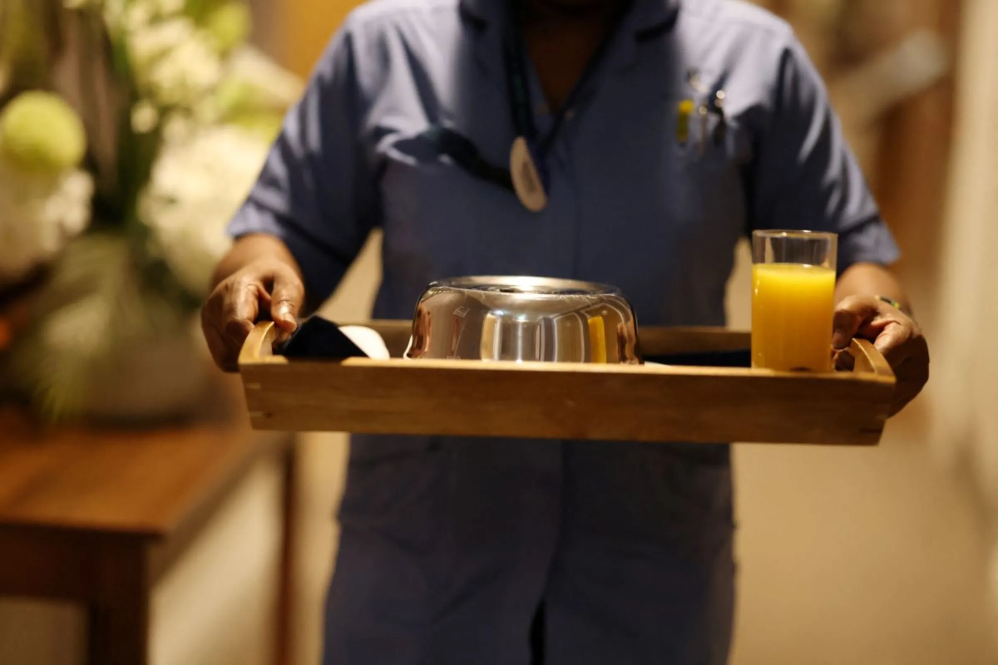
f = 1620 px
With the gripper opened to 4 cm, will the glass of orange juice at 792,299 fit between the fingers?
No.
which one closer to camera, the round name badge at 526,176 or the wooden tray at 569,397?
The wooden tray.
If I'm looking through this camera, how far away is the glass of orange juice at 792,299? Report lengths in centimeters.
About 138.7 cm.
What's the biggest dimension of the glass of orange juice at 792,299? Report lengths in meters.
About 0.119 m.
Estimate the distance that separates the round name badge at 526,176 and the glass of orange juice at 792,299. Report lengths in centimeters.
About 35.2 cm.
